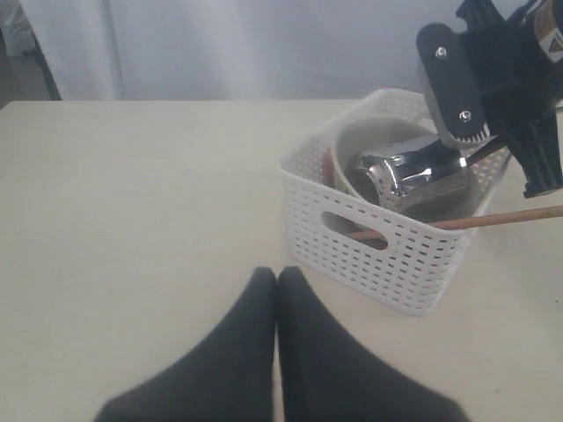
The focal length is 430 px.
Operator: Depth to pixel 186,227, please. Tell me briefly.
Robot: The depth of pixel 186,227 is 17.6 inches.
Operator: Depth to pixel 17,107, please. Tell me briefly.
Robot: The depth of pixel 17,107 is 28.0 inches.
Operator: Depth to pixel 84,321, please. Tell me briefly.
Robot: The depth of pixel 84,321 is 13.6 inches.
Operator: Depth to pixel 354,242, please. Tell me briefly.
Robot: The depth of pixel 354,242 is 12.6 inches.
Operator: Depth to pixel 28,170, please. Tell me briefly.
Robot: The depth of pixel 28,170 is 21.3 inches.
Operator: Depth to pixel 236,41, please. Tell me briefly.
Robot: The depth of pixel 236,41 is 34.5 inches.
